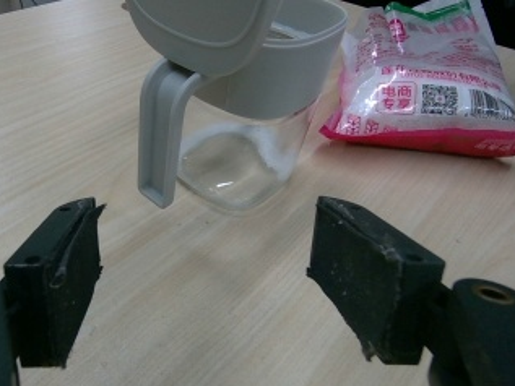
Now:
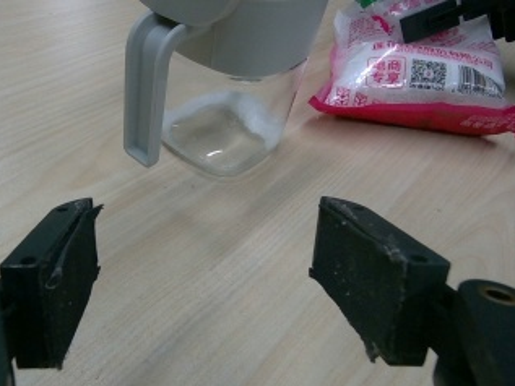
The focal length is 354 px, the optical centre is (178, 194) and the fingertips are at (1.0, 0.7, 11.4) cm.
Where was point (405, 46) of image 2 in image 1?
[415, 71]
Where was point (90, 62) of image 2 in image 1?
[98, 90]
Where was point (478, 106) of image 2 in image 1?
[492, 130]
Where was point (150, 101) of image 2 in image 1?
[165, 146]
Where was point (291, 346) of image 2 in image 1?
out of view
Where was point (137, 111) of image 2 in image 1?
[152, 154]
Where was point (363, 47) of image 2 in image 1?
[371, 72]
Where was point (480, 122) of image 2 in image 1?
[494, 145]
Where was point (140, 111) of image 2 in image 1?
[155, 154]
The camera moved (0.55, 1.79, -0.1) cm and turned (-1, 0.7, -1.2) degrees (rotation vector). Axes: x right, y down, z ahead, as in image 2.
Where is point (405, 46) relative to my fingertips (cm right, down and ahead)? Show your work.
Match in image 1: (415, 71)
Lens distortion: small
Without the rotation = (415, 71) rotated by (1, -0.7, 1.2) degrees = (413, 70)
Disparity in y = 70 - 46 = 24 px
Pixels from centre = 70 - 194 = -124 px
Depth = (focal length * move down - pixels from centre * move ahead) / disparity = (354 * 1.79 - (-124) * (-0.1)) / 24 = (633.66 - 12.4) / 24 = 621.26 / 24 = 25.9 cm
Right of the camera ≈ 16.8 cm
Down from the camera ≈ -11.0 cm
From the fingertips = (right, down, depth) - fingertips = (16.8, -11.0, 25.9) - (1.0, 0.7, 11.4) = (15.8, -11.7, 14.5) cm
Between the fingers? no
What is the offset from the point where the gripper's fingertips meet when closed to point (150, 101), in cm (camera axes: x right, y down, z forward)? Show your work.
Match in image 1: (165, 146)
Lens distortion: small
Without the rotation = (165, 146) rotated by (1, -0.7, 1.2) degrees = (162, 139)
Disparity in y = 139 - 101 = 38 px
Pixels from centre = 139 - 194 = -55 px
Depth = (focal length * move down - pixels from centre * move ahead) / disparity = (354 * 1.79 - (-55) * (-0.1)) / 38 = (633.66 - 5.5) / 38 = 628.16 / 38 = 16.5 cm
Right of the camera = (x - centre x) * depth / focal length = (150 - 178) * 16.5 / 354 = -1.3 cm
Down from the camera = (y - centre y) * depth / focal length = (101 - 194) * 16.5 / 354 = -4.3 cm
From the fingertips = (right, down, depth) - fingertips = (-1.3, -4.3, 16.5) - (1.0, 0.7, 11.4) = (-2.3, -5.0, 5.1) cm
Between the fingers? no
